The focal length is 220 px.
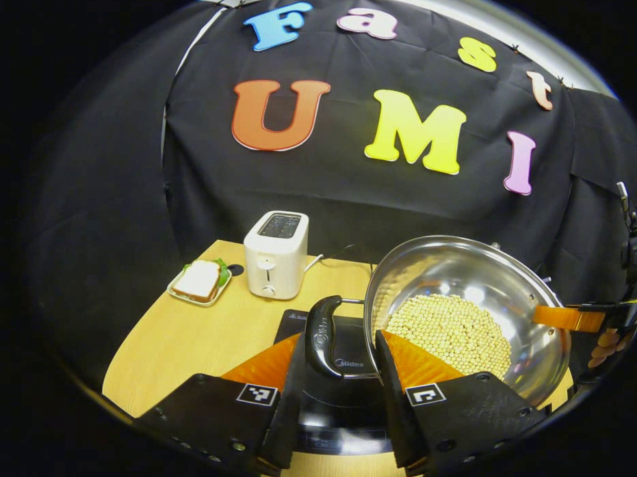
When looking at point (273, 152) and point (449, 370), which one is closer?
point (449, 370)

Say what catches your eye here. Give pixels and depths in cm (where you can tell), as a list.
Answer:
- sandwich (199, 281): 44.3 cm
- pot (466, 311)

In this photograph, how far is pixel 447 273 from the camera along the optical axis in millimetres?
224

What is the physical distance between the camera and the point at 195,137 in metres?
0.583

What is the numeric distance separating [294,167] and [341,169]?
0.487 ft

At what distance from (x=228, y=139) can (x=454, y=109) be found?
0.760 meters

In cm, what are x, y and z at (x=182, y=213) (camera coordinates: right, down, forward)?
(-51.9, -10.6, 70.7)

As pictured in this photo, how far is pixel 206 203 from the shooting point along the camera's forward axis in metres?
0.695

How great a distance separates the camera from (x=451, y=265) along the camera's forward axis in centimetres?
22.3

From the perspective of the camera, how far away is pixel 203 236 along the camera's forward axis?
753 mm

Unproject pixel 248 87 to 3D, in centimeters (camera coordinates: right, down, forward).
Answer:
(-24.8, -54.6, 51.4)

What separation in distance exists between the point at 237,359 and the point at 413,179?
72.9cm

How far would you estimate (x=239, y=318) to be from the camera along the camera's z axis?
408mm

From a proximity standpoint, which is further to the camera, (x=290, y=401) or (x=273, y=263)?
(x=273, y=263)

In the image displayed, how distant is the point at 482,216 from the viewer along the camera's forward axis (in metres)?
0.637

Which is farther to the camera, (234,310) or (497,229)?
(497,229)

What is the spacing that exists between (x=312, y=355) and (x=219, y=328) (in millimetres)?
347

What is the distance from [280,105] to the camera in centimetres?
55.9
